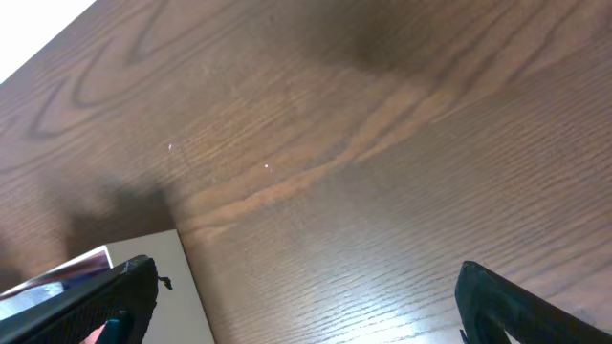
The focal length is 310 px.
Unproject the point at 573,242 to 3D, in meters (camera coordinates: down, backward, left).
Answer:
(0.056, -0.241, -0.212)

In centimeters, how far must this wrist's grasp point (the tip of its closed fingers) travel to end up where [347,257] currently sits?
21.0

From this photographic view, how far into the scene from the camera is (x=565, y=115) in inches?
9.66

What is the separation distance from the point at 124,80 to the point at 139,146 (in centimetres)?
8.8

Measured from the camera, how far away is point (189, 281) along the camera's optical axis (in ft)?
1.112

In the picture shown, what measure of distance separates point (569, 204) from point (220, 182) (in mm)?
317

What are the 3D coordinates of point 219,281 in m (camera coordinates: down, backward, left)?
(0.121, -0.337, 0.091)

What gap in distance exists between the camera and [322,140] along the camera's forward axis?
0.306 meters

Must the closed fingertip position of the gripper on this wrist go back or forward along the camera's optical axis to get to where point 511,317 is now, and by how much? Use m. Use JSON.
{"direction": "back", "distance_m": 0.024}

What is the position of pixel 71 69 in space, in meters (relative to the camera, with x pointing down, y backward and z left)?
(-0.138, -0.417, 0.315)

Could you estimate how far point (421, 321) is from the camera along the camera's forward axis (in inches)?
10.75

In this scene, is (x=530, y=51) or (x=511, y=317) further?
(x=530, y=51)

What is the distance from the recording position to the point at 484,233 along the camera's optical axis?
0.854 ft

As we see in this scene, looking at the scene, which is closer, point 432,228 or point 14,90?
point 432,228

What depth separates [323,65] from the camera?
12.14 inches

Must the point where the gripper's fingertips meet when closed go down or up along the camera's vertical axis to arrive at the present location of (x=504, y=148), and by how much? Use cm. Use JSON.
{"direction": "up", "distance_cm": 5.3}

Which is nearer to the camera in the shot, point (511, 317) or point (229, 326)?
point (511, 317)

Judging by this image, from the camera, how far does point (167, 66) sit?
36.8 centimetres

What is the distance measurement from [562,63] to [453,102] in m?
0.084

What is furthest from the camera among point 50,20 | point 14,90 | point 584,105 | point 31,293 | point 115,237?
point 14,90

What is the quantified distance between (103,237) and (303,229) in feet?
0.874

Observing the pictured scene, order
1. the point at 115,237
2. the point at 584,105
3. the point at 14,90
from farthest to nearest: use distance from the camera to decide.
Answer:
the point at 14,90
the point at 115,237
the point at 584,105

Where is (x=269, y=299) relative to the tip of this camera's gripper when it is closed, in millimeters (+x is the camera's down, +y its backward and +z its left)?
(98, -223, 35)

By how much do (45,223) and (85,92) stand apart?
0.620 ft

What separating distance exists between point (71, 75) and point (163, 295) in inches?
13.02

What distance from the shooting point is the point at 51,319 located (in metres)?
0.062

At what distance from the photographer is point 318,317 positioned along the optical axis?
0.301 metres
